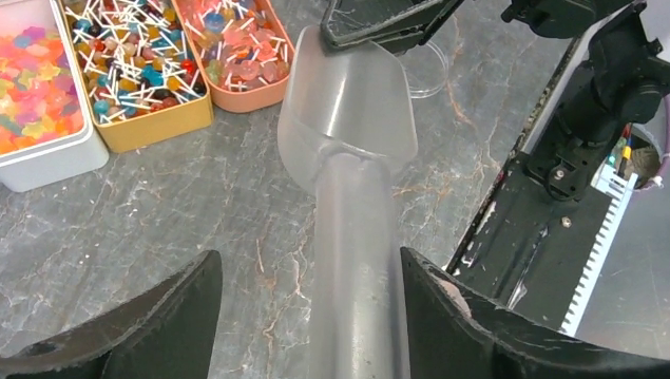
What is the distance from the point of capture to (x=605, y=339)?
450 mm

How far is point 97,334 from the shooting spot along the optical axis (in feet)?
0.26

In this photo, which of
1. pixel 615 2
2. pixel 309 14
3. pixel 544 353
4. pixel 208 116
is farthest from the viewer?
pixel 309 14

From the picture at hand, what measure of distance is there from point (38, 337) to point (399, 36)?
0.38 m

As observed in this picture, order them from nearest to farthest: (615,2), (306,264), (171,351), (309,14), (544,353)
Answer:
(544,353) → (171,351) → (615,2) → (306,264) → (309,14)

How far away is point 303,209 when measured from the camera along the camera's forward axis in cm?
46.5

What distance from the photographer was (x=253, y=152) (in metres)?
0.48

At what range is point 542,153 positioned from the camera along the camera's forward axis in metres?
0.53

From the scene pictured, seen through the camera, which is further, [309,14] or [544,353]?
[309,14]

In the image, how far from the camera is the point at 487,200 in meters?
0.51

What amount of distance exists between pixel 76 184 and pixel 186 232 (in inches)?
4.83

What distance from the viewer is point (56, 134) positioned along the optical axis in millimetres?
438

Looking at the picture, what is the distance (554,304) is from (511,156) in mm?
170

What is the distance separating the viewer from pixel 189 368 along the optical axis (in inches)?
4.23

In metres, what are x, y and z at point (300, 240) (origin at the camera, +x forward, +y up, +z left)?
(0.451, -0.050, 0.035)

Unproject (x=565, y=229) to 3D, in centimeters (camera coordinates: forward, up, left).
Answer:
(49.4, -4.3, -24.4)

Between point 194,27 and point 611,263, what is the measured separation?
20.07 inches

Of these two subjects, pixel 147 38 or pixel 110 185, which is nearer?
pixel 110 185

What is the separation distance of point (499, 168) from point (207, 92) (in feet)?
1.07

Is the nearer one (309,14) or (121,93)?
(121,93)

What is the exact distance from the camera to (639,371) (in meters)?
0.04

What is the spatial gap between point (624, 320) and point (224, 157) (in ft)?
1.43

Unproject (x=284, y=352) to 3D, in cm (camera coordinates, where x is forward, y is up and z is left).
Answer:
(40.5, -14.7, 4.6)
